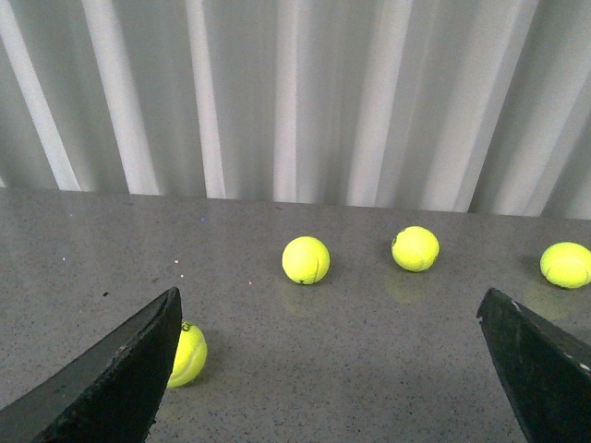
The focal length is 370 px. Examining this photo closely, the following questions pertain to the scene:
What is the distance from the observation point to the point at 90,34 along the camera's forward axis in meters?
0.592

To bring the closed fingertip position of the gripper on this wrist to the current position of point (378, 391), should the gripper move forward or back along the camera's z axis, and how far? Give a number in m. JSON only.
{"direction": "forward", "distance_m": 0.290}

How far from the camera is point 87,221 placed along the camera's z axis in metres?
0.658

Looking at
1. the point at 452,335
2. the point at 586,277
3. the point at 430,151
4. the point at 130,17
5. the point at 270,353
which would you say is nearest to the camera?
the point at 270,353

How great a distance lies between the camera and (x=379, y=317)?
48.6 centimetres

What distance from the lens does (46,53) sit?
2.009 ft

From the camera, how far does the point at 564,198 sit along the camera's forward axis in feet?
2.424

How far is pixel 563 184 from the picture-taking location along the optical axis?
72.0 centimetres

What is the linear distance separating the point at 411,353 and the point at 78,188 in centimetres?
70.1

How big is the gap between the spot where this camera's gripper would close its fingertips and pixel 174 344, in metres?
0.042

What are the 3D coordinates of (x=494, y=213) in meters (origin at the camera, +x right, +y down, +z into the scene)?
(0.414, -0.027, 0.761)

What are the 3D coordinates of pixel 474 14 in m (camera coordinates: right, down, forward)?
(0.280, -0.332, 0.569)

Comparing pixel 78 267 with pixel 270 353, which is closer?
pixel 270 353

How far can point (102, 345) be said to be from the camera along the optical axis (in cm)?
7.5

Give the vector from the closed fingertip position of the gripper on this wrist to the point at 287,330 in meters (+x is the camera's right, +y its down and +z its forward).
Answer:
(-0.018, 0.109, 0.358)

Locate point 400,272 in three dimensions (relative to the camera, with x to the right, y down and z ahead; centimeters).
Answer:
(16.3, 7.1, 57.0)

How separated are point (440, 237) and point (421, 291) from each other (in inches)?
6.65

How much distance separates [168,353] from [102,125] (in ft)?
2.405

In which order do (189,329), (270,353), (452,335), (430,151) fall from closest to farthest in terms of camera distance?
(189,329), (270,353), (452,335), (430,151)

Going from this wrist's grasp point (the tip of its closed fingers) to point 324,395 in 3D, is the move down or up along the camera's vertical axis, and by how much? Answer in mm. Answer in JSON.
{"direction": "down", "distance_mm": 156}

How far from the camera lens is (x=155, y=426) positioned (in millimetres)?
348

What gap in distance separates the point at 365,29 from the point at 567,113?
37.1cm

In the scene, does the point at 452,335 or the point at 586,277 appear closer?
the point at 452,335

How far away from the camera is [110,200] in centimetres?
72.7

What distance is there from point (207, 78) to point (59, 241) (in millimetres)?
363

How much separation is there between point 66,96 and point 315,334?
60.9cm

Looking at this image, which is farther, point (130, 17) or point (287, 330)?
point (130, 17)
